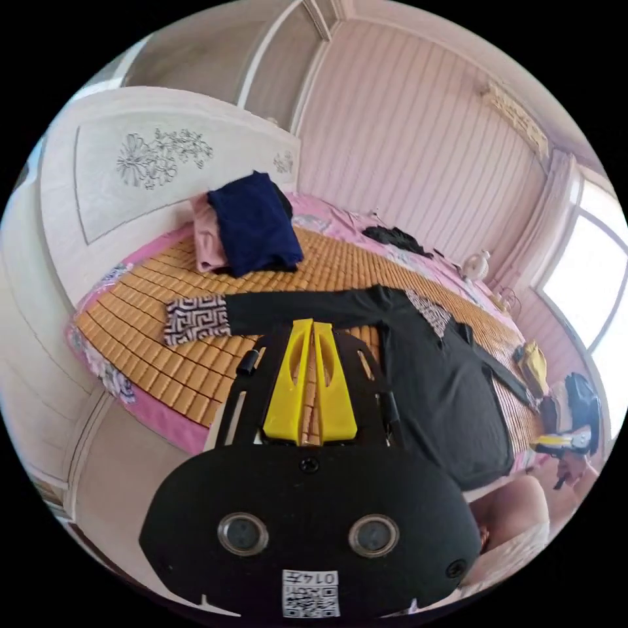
**Question:** what is distance of the point at 322,175 to the camera
Use centimeters.
**Answer:** 181.3 centimeters

**Question:** what is distance of the point at 197,176 to the camera
Use centimeters.
**Answer:** 57.7 centimeters

**Question:** what is distance of the point at 279,480 to the camera
Use centimeters.
**Answer:** 4.1 centimeters

**Question:** what is distance of the point at 334,280 to the camera
Use centimeters.
**Answer:** 65.4 centimeters

